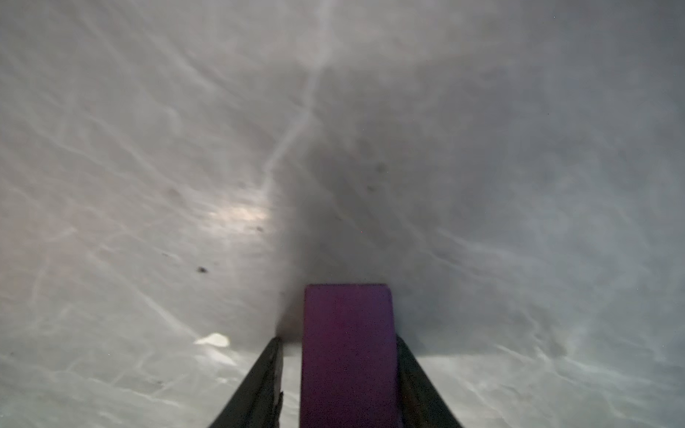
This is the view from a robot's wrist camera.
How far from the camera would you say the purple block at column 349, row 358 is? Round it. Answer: around 3 in
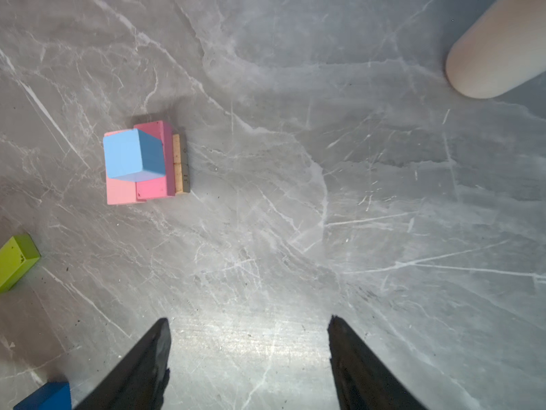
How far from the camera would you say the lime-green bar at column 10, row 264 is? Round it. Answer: around 8 in
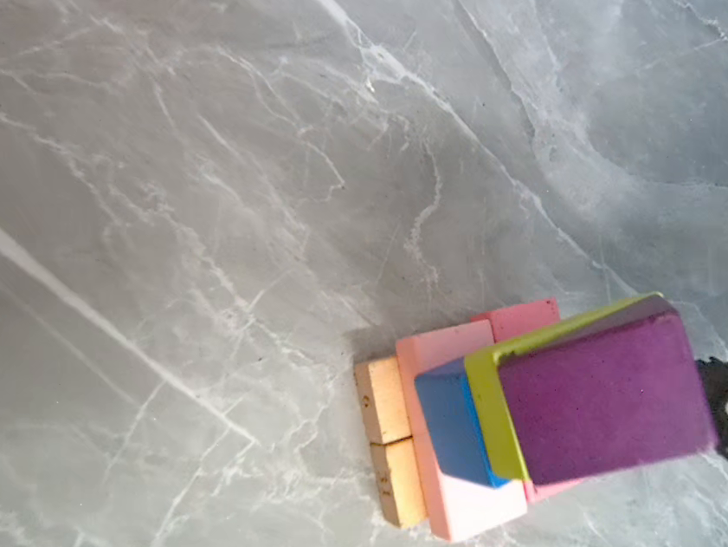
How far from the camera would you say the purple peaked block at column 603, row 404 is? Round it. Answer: around 5 in
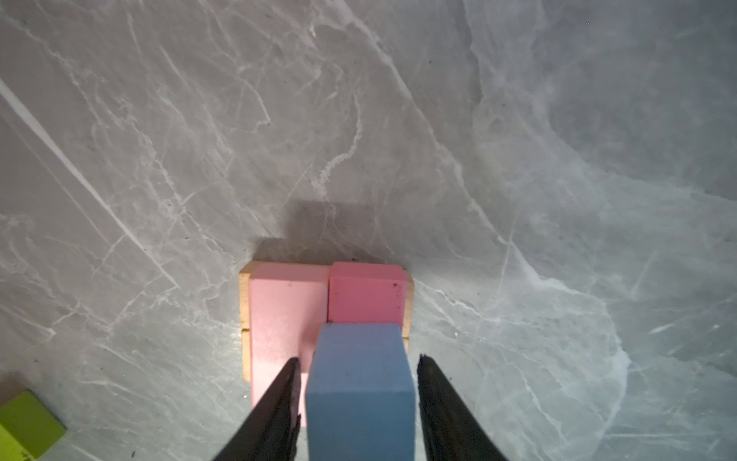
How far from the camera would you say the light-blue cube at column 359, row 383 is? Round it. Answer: around 3 in
